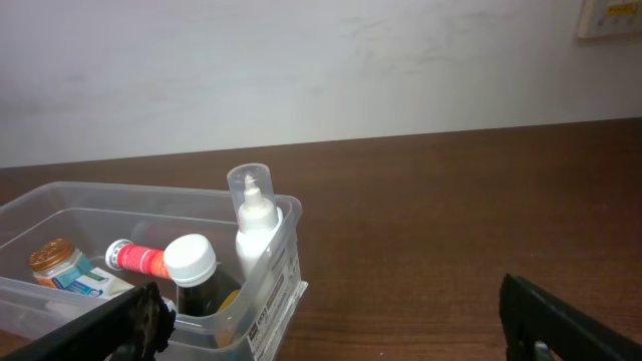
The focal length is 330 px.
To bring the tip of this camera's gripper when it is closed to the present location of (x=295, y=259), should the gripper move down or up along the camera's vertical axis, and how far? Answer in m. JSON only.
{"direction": "down", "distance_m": 0.034}

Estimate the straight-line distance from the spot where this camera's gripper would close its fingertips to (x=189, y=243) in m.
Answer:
0.14

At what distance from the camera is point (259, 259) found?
21.3 cm

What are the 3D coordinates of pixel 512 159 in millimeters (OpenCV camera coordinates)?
(284, -28, 474)

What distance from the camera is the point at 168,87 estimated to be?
609 millimetres

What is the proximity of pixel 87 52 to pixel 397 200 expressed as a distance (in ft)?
2.00

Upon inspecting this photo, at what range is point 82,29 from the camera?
1.879ft

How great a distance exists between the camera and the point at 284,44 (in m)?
0.55

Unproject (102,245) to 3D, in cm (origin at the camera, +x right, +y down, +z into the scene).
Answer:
(-25.9, 8.0, 38.9)

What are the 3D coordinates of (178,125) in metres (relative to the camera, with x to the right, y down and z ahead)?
(-0.278, -0.106, 0.645)

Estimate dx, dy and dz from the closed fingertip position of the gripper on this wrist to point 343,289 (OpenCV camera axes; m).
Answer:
(0.024, 0.069, 0.213)

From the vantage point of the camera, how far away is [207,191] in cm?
30.1

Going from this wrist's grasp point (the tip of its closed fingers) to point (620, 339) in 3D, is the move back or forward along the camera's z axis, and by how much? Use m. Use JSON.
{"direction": "back", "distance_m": 0.033}

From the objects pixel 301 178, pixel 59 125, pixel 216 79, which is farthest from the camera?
pixel 59 125

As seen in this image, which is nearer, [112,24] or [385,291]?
[385,291]

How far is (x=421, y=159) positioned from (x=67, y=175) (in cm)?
66.3

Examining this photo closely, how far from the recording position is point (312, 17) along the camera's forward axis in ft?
1.72

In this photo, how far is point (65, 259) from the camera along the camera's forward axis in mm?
331

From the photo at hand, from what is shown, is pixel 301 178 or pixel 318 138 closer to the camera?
pixel 301 178

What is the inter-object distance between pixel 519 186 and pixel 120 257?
485 millimetres

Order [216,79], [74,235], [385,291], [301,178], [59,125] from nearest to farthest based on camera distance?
1. [385,291]
2. [74,235]
3. [301,178]
4. [216,79]
5. [59,125]

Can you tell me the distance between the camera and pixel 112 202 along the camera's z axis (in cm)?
34.2

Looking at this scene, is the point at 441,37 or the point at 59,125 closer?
the point at 441,37

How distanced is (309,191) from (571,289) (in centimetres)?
30.9

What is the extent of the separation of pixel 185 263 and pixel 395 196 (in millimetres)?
299

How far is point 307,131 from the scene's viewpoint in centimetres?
62.5

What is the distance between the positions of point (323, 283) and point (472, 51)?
1.461ft
